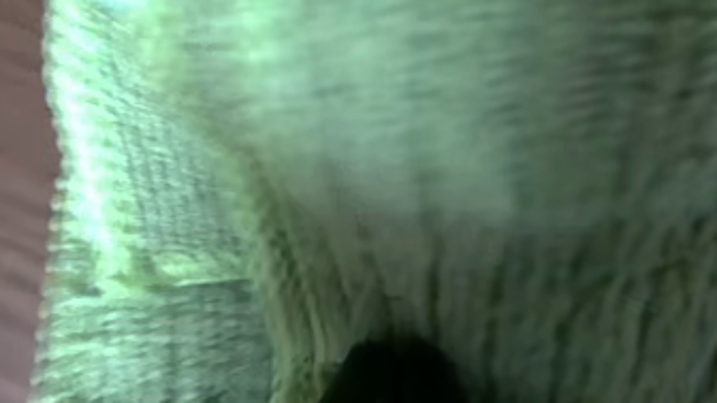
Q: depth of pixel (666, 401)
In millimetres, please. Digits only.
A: 99
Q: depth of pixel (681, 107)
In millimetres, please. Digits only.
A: 94
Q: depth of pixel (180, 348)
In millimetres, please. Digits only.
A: 111
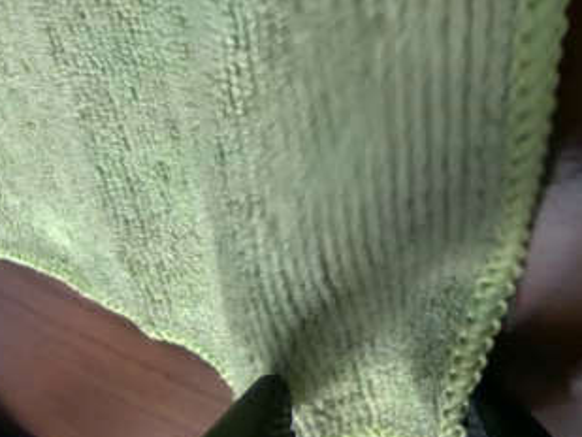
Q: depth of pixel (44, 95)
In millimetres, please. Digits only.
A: 120
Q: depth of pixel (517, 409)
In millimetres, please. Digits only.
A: 76
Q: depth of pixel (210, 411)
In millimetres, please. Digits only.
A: 166
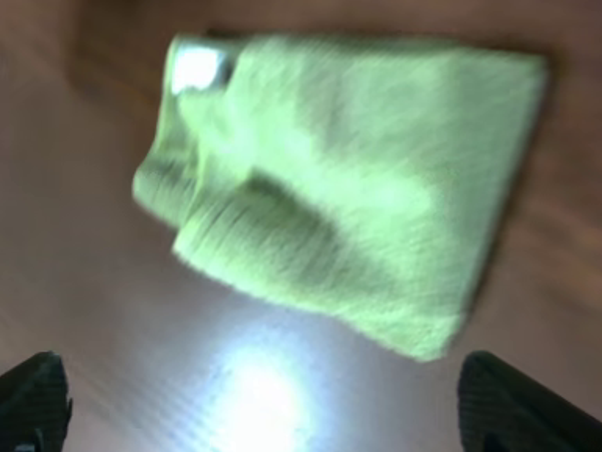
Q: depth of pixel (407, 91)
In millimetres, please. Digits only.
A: 207
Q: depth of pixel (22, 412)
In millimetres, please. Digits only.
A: 74
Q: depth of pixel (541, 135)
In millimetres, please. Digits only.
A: 228
